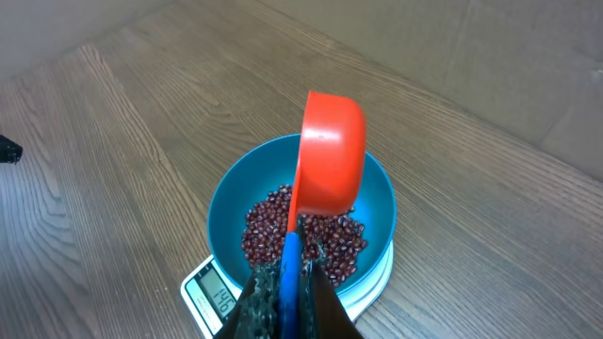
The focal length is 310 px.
What translation of the gripper, in its own frame, lands the fingertips on the scale seen at 210,293?
(1) 3.8 inches right, 7.3 inches down and 6.6 inches forward (2) 3.8 inches left, 7.3 inches down and 6.6 inches forward (3) 3.8 inches right, 7.3 inches up and 6.6 inches forward (4) 3.8 inches left, 7.3 inches up and 6.6 inches forward
Answer:
(2)
Quick one: depth of the bowl seen at 262,169?
(1) 4.6 inches (2) 13.1 inches (3) 7.7 inches
Answer:
(2)
Give me the side offset to the bowl seen at 262,169, measured from the fingertips.
(1) 1.6 inches left (2) 1.6 inches right
Answer:
(1)
